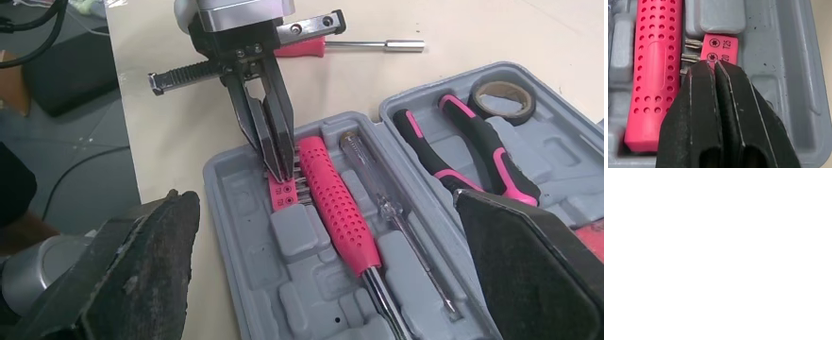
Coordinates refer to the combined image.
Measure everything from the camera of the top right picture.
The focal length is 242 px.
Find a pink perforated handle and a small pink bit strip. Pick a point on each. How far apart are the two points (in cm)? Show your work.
Pink perforated handle: at (658, 38), depth ≈ 11.1 cm
Small pink bit strip: at (719, 47), depth ≈ 11.5 cm
Gap in the image plane ≈ 2.8 cm
Depth gap = 11.5 - 11.1 = 0.4 cm
Total distance = √(gap in the image plane² + depth gap²) = √(2.8² + 0.4²) = 2.8 cm
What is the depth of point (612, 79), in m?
0.113
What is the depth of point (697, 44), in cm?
11.7
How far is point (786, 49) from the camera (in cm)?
12.4
